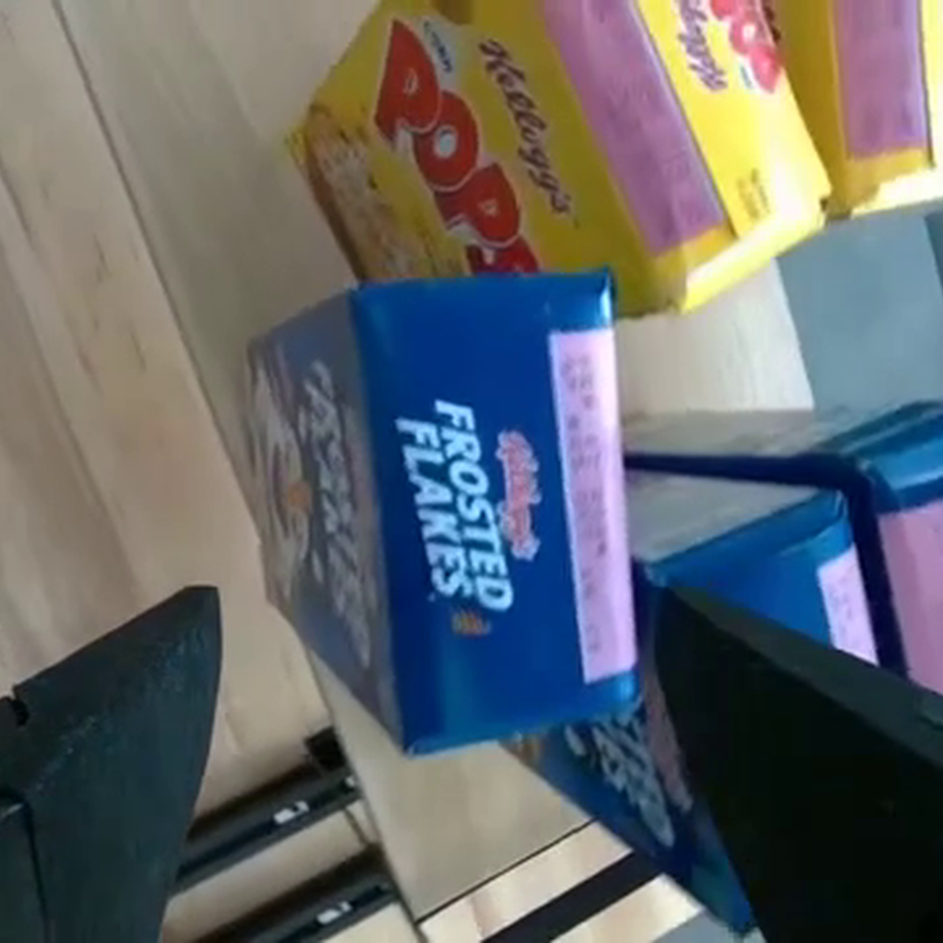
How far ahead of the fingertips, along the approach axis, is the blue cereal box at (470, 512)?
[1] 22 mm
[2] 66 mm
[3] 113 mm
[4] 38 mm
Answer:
1
